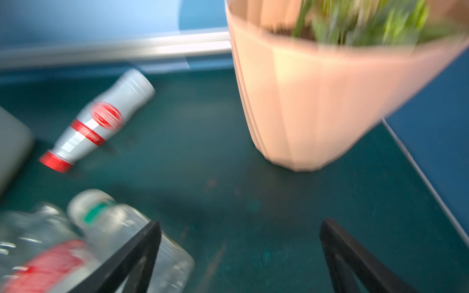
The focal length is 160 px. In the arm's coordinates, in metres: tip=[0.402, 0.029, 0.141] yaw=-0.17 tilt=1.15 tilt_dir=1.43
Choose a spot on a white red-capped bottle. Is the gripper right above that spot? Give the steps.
White red-capped bottle: pixel (99, 119)
Spot straight below the gripper: (241, 254)
Gap right in the picture: about -0.240 m
Gap up in the picture: about 0.183 m
Picture right, in the arm's axes = (cos(yaw), sin(yaw)) = (cos(-0.17), sin(-0.17)) = (0.986, -0.169)
Picture up, in the arm's axes = (-sin(yaw), cos(yaw)) = (0.169, 0.986)
Move = gap right * picture right + gap up * picture up = -0.240 * (0.986, -0.169) + 0.183 * (0.169, 0.986) = (-0.206, 0.221) m
New position = tip + move = (0.402, 0.029) + (-0.206, 0.221) = (0.196, 0.250) m
Distance to move = sqrt((-0.206)^2 + 0.221^2) = 0.302 m
Lined up (within 0.02 m)? 0.302 >= 0.02, so no
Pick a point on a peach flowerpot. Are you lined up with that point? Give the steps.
Peach flowerpot: pixel (317, 101)
Spot straight below the gripper: (241, 254)
Gap right in the picture: about 0.064 m
Gap up in the picture: about 0.076 m
Picture right, in the arm's axes = (cos(yaw), sin(yaw)) = (cos(-0.17), sin(-0.17)) = (0.986, -0.169)
Picture up, in the arm's axes = (-sin(yaw), cos(yaw)) = (0.169, 0.986)
Move = gap right * picture right + gap up * picture up = 0.064 * (0.986, -0.169) + 0.076 * (0.169, 0.986) = (0.076, 0.064) m
New position = tip + move = (0.402, 0.029) + (0.076, 0.064) = (0.478, 0.093) m
Distance to move = sqrt(0.076^2 + 0.064^2) = 0.099 m
Lined up (within 0.02 m)? 0.099 >= 0.02, so no
